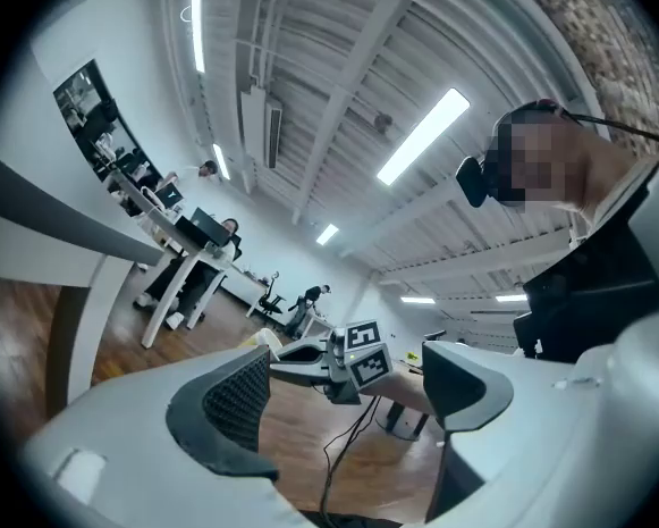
Prompt: What's the camera's distance to point <459, 304>, in metres?
Response: 4.07 m

Prompt: camera to point <327, 158> distance pls
Use metres.
Response: 2.57 m

Prompt: If you measured from the camera, would point <295, 148> or point <480, 286> be closer?
Response: Point <295, 148>

Prompt: Given point <399, 162> and point <466, 287>, return the one farther from the camera.
Response: Point <466, 287>

Prompt: Estimate the distance from the camera to point <393, 103>. Use metres.
Response: 1.37 m

